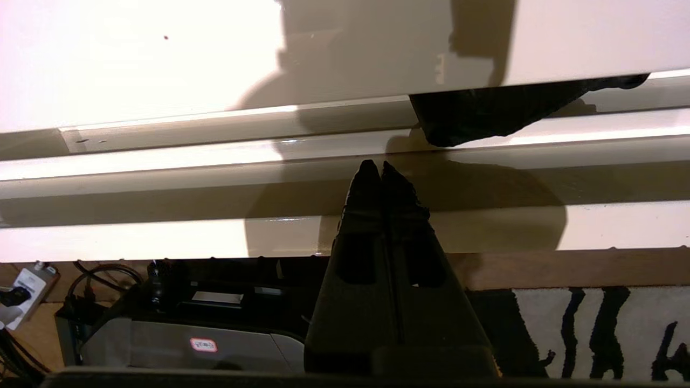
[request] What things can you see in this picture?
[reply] A black gripper, white drawers with dark material poking out, a grey and black machine, cables, a power strip and a black-and-white patterned rug.
[request] Determine the distance from the black-and-white patterned rug at (604, 324) to the surface at (288, 290).
[reply] 23.0 inches
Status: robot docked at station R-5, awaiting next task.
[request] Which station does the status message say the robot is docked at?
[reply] R-5
[request] What's the depth to the surface at (52, 330)?
[reply] 31.5 inches
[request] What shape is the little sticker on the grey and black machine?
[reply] A rounded rectangle
[request] Estimate the camera's range to the surface at (636, 325).
[reply] 24.5 inches
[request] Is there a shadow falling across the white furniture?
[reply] Yes, there is
